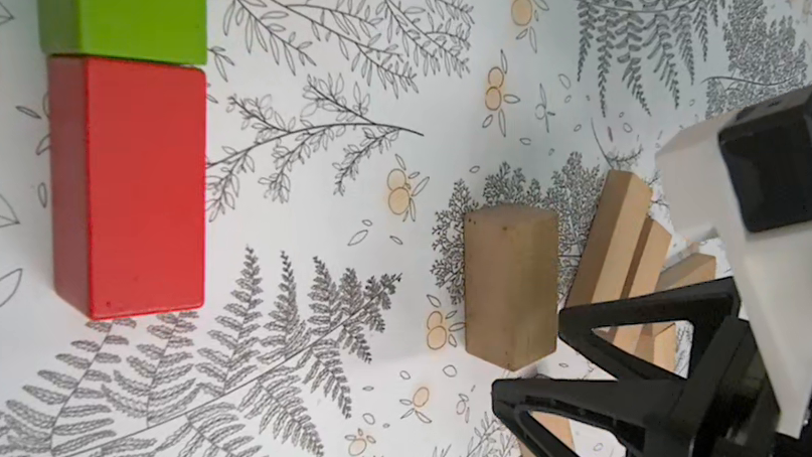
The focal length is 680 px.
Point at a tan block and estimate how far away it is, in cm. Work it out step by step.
Location: (509, 234)
Opposite edges: (511, 205), (511, 369)
Apparent size = 369 - 205 = 164 px
True size ≈ 6.3 cm
Distance = focal length × true size / apparent size = 680 × 6.3 / 164 = 26.1 cm
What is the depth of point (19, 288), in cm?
17.5
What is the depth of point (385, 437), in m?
0.27
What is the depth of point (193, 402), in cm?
21.4
